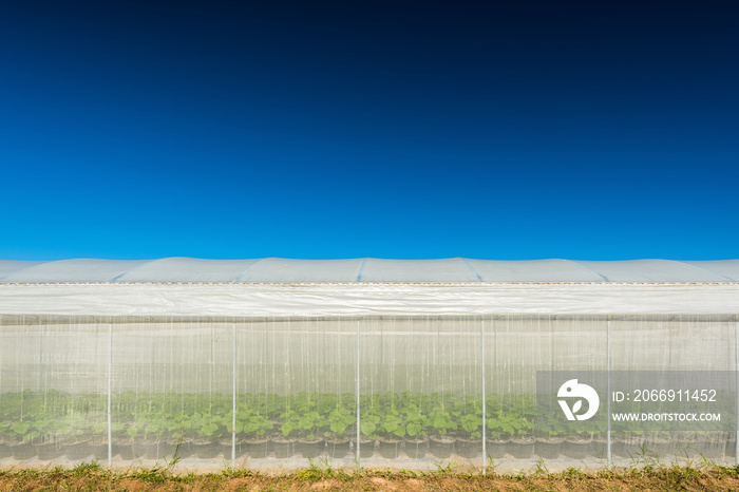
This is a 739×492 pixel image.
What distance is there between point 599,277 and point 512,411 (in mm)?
2004

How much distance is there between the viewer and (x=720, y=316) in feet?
18.0

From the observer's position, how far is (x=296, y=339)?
5.57 metres

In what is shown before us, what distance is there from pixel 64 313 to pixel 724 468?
8113mm

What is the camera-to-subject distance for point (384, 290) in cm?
527

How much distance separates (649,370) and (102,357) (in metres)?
6.80

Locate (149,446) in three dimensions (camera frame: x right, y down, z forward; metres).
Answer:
(-2.69, 2.45, 5.38)

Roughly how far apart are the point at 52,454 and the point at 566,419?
6.35 metres

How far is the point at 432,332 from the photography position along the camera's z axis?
18.5 ft

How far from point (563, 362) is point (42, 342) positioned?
6.56 meters

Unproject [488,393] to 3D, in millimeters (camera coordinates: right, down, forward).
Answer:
(1478, 1833, 5465)

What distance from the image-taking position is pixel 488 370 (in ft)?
18.1

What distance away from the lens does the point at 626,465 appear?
5.32 m

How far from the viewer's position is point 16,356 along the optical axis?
546 centimetres

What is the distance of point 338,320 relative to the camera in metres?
5.59

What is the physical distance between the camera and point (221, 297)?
17.1ft

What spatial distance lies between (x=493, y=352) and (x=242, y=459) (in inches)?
132

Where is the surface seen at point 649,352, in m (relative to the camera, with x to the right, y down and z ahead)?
(3.51, 1.33, 5.49)
